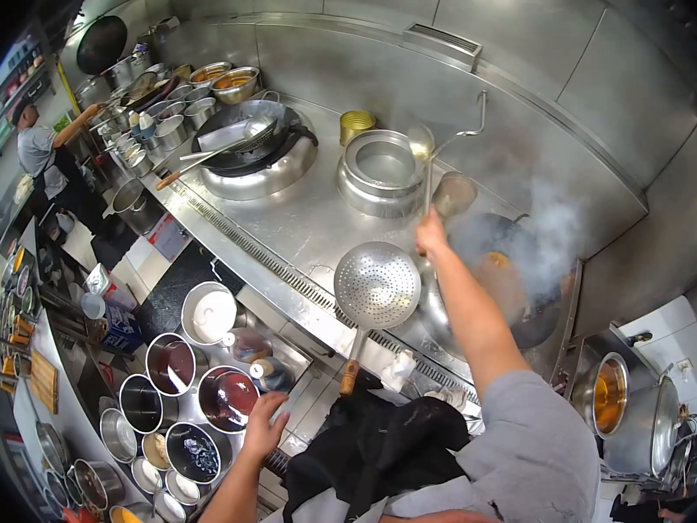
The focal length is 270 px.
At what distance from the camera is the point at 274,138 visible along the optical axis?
103.3 centimetres

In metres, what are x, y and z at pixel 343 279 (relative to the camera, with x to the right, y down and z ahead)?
(-0.014, 0.054, 0.795)

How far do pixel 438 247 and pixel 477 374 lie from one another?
277 millimetres

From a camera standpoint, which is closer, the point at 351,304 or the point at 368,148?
the point at 351,304

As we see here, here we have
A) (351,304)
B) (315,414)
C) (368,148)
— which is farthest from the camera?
(315,414)

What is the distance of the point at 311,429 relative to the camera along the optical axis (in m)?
1.254

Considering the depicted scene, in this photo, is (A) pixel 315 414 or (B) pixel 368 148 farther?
(A) pixel 315 414

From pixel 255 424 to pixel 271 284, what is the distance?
1.448ft

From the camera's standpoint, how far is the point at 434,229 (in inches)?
21.88

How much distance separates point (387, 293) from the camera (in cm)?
80.8

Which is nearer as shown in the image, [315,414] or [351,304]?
[351,304]

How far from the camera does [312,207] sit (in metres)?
0.994

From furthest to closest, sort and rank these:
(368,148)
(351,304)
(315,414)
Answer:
1. (315,414)
2. (368,148)
3. (351,304)

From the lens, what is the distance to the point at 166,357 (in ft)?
2.086

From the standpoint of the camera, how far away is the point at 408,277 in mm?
804

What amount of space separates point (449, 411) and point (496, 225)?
0.646 meters

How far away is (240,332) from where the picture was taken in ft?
1.864

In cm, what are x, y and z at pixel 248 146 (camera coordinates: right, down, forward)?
(-38.2, -43.3, 89.8)

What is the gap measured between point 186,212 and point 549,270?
1286 mm

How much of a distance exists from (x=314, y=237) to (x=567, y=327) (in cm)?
106.5

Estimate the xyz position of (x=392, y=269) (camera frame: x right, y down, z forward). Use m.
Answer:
(0.136, 0.025, 0.818)

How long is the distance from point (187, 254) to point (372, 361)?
1627mm

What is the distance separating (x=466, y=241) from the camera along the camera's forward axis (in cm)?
78.0
